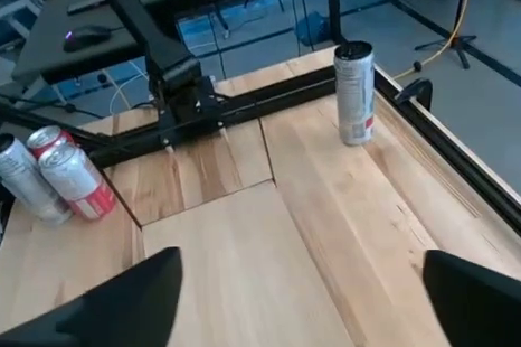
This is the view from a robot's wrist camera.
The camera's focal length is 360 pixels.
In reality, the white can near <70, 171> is 0.066 metres wide.
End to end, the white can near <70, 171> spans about 0.127 metres.
